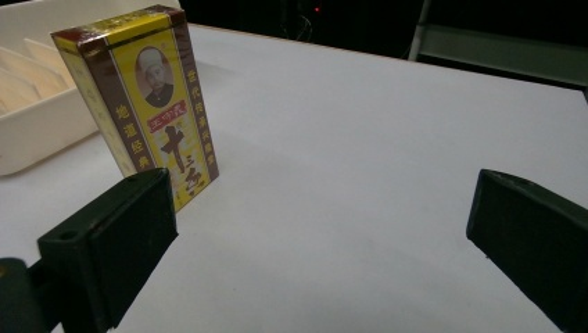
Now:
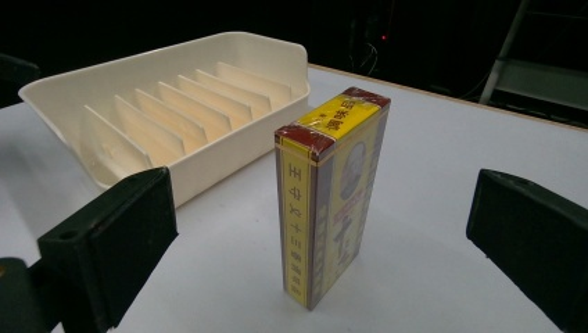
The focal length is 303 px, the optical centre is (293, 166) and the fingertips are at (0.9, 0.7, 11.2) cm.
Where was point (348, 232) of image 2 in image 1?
[185, 146]
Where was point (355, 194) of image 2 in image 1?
[175, 106]
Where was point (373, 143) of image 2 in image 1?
[177, 54]
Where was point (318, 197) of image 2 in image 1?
[105, 93]
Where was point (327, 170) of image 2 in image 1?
[105, 66]
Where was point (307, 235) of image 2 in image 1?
[118, 138]
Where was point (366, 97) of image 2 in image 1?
[159, 10]
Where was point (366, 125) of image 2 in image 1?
[153, 31]
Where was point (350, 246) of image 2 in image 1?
[197, 163]
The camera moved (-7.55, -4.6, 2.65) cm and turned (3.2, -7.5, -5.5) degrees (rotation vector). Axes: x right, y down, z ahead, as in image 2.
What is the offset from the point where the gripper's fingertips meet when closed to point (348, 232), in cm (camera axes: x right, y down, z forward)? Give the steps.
Same point in image 1: (185, 146)
Lens distortion: small
With the camera's turn undone = (185, 146) rotated by (-3.2, 7.5, 5.5) degrees = (230, 155)
Shift in x = 230 - 348 = -118 px
Pixels from centre = 230 - 293 = -63 px
Depth = (focal length * move right - pixels from centre * move ahead) / shift = (303 * (-7.55) - (-63) * 2.65) / (-118) = (-2287.65 - (-166.95)) / (-118) = -2120.7 / (-118) = 18.0 cm
Right of the camera = (x - centre x) * depth / focal length = (348 - 293) * 18.0 / 303 = 3.3 cm
Down from the camera = (y - centre y) * depth / focal length = (232 - 166) * 18.0 / 303 = 3.9 cm
Offset = (right, down, depth) - fingertips = (3.3, 3.9, 18.0) - (0.9, 0.7, 11.2) = (2.4, 3.2, 6.8) cm
Would the fingertips close on that exact spot? no
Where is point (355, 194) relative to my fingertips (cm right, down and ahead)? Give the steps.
Same point in image 1: (175, 106)
Lens distortion: small
With the camera's turn undone = (175, 106) rotated by (-3.2, 7.5, 5.5) degrees = (225, 117)
Shift in x = 225 - 355 = -130 px
Pixels from centre = 225 - 293 = -68 px
Depth = (focal length * move right - pixels from centre * move ahead) / shift = (303 * (-7.55) - (-68) * 2.65) / (-130) = (-2287.65 - (-180.2)) / (-130) = -2107.45 / (-130) = 16.2 cm
Right of the camera = (x - centre x) * depth / focal length = (355 - 293) * 16.2 / 303 = 3.3 cm
Down from the camera = (y - centre y) * depth / focal length = (194 - 166) * 16.2 / 303 = 1.5 cm
Offset = (right, down, depth) - fingertips = (3.3, 1.5, 16.2) - (0.9, 0.7, 11.2) = (2.4, 0.8, 5.0) cm
Would the fingertips close on that exact spot? no
